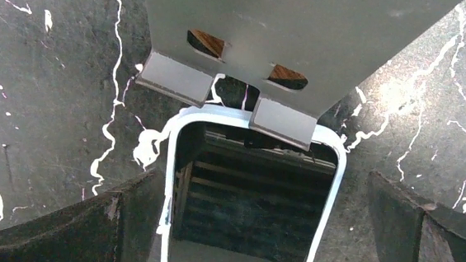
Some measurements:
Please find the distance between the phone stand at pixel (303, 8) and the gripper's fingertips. ~3.2 inches.
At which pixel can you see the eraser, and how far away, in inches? Not visible.
